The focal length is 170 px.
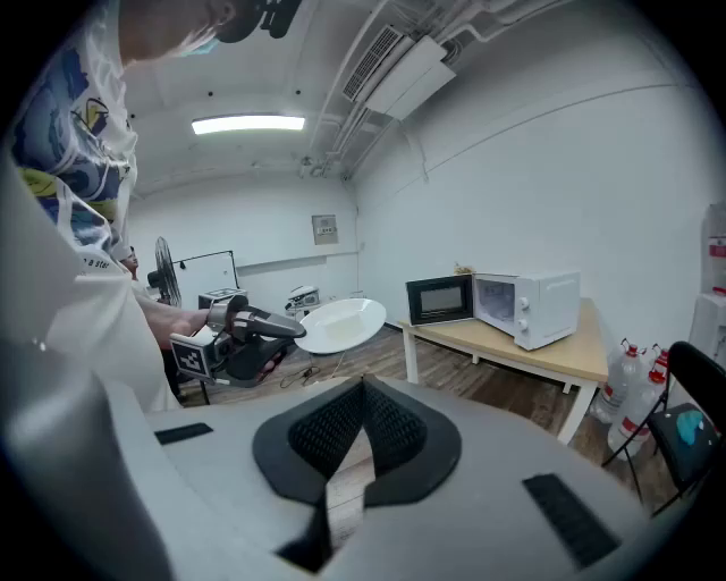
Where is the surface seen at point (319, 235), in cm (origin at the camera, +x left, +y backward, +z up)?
(84.6, -310.4, 101.7)

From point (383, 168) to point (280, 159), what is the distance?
1.724 meters

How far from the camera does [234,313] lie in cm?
22.3

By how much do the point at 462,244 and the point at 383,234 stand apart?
135.0 cm

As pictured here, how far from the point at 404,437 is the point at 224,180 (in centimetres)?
384.3

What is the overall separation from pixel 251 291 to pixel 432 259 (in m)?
2.873

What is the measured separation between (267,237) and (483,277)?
3116mm

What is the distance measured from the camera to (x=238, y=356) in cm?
20.6

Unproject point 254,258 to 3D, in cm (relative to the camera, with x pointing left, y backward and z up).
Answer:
(187.3, -262.5, 53.3)

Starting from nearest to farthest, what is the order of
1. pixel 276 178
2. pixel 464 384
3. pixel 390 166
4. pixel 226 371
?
pixel 226 371 < pixel 464 384 < pixel 390 166 < pixel 276 178

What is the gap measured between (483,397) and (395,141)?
3151 millimetres

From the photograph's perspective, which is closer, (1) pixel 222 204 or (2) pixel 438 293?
(2) pixel 438 293

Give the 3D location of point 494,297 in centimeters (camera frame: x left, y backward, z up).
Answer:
(-71.1, -80.9, -4.7)

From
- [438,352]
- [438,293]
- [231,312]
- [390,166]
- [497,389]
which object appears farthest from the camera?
[390,166]

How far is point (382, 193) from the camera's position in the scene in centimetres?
249.5

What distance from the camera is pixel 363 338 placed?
0.222m

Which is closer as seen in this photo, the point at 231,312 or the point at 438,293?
the point at 231,312

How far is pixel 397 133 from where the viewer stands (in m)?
1.900

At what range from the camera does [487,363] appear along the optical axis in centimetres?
141.2

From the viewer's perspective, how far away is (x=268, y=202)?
8.645 feet

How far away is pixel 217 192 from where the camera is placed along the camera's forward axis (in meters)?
2.203

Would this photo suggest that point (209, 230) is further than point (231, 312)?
Yes

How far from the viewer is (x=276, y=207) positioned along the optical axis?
2.710 metres
